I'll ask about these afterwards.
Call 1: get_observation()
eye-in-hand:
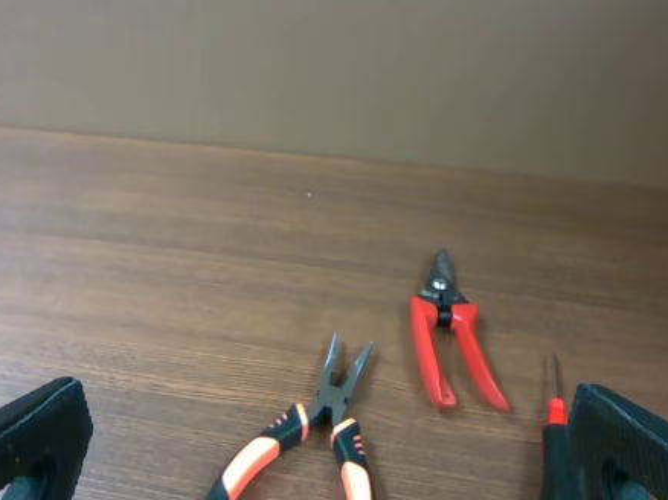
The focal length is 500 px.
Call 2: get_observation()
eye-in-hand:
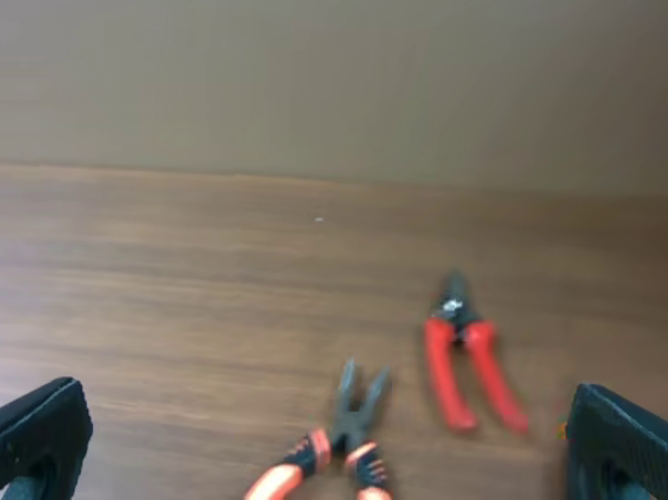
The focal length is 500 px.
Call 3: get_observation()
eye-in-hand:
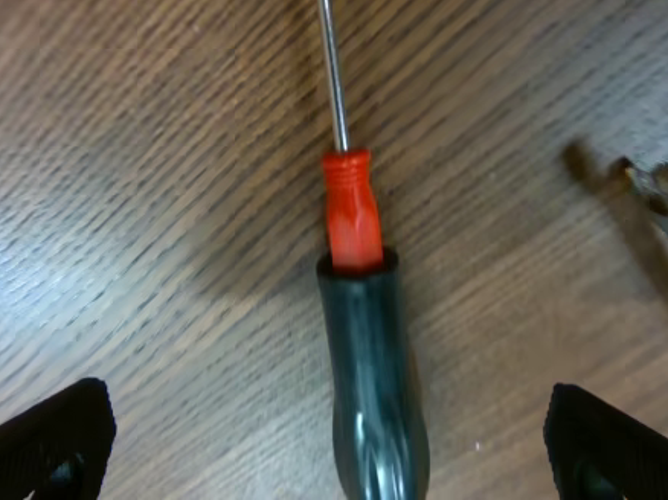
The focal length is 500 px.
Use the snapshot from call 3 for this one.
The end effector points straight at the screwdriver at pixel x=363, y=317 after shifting 8 millimetres right and 10 millimetres up.
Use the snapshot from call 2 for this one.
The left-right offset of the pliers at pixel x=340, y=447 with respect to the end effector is 7 millimetres right.
